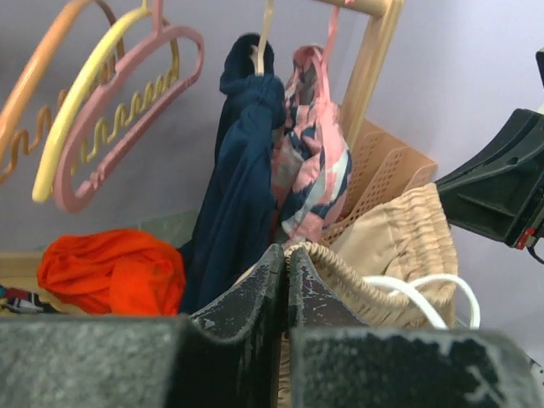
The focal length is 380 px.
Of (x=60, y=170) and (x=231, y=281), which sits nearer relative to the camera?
(x=60, y=170)

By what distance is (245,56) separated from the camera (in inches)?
18.89

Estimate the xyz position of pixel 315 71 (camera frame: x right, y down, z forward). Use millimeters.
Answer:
(59, -177, 508)

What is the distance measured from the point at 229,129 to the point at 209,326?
0.35m

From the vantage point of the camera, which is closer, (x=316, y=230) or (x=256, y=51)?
(x=316, y=230)

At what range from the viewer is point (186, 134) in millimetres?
842

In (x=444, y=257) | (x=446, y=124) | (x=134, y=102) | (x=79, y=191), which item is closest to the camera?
(x=444, y=257)

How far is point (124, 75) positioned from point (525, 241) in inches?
14.83

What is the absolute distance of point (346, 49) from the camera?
3.118 feet

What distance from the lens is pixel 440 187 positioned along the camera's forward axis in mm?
293

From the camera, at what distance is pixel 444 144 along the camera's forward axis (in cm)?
83.3

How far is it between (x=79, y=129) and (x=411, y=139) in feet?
2.52

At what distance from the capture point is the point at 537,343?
75.7 cm

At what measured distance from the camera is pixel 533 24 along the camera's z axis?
2.154 ft

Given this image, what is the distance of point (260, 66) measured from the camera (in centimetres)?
45.2

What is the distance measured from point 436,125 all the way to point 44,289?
82.1cm

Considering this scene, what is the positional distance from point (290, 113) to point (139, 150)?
424 mm

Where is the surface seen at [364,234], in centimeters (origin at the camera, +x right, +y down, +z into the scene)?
(6.1, 2.0, 24.8)

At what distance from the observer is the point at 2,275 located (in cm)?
67.0

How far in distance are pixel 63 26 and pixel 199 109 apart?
0.49m

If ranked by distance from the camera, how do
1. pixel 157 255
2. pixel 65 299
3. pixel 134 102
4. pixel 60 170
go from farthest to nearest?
pixel 157 255
pixel 65 299
pixel 134 102
pixel 60 170

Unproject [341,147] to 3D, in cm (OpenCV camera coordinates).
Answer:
(7.2, -5.8, 38.7)

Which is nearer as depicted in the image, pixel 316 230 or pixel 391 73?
pixel 316 230
